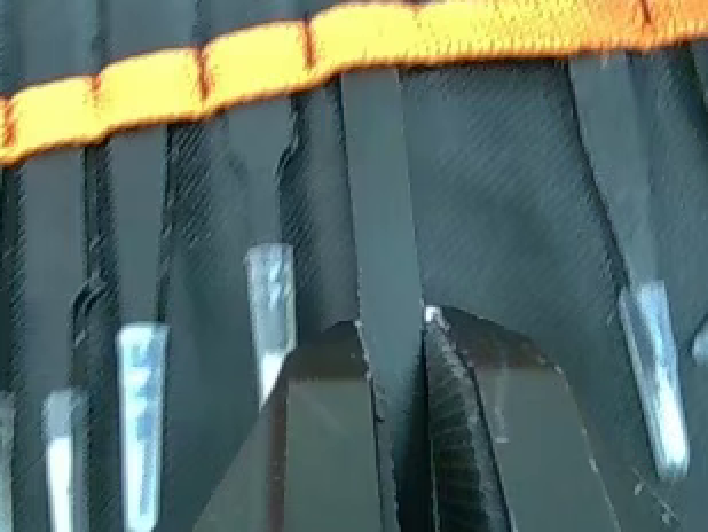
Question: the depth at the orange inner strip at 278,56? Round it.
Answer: Looks like 12 centimetres.

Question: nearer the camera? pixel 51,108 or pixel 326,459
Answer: Should be pixel 326,459.

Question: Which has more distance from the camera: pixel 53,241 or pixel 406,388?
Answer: Pixel 53,241 is farther.

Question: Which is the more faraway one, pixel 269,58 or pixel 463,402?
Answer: It would be pixel 269,58.

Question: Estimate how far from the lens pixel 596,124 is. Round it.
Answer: The camera is 12 centimetres from pixel 596,124.

